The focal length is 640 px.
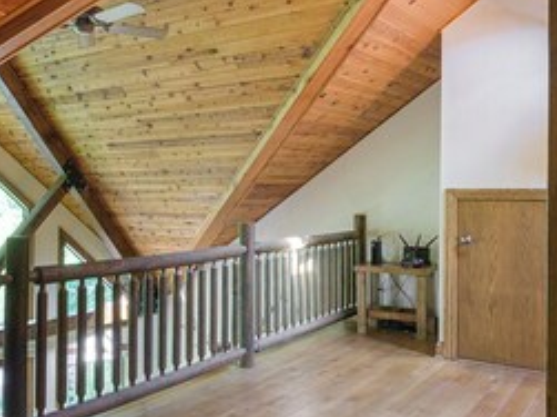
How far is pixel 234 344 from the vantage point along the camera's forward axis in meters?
4.46

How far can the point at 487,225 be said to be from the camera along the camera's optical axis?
4.96m

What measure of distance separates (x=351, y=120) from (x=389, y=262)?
1.34 meters

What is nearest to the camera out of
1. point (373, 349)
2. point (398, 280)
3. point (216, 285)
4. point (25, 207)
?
point (216, 285)

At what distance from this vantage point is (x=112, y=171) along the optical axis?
250 inches

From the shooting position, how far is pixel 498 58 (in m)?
4.91

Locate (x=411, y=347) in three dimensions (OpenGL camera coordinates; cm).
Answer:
(96, -106, -535)

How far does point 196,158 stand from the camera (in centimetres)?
573

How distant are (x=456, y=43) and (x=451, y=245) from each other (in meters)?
1.46

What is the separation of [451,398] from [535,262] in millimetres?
1269

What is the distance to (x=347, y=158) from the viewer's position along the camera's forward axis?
6.47 metres

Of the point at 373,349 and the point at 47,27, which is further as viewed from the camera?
the point at 373,349

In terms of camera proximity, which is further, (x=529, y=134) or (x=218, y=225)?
(x=218, y=225)

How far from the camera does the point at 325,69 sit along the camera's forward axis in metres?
4.59

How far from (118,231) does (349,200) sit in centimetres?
264

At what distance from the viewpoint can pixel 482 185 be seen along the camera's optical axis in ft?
16.3

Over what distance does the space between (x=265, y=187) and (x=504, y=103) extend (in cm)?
222

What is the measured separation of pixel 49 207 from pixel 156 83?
7.23 ft

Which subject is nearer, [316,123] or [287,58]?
[287,58]

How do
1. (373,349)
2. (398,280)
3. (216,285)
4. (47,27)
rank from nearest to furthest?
(47,27), (216,285), (373,349), (398,280)

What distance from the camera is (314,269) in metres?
5.67

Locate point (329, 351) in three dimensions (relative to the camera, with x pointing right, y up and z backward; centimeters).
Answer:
(33, -106, -504)

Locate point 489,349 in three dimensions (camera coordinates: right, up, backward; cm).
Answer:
(139, -97, -498)
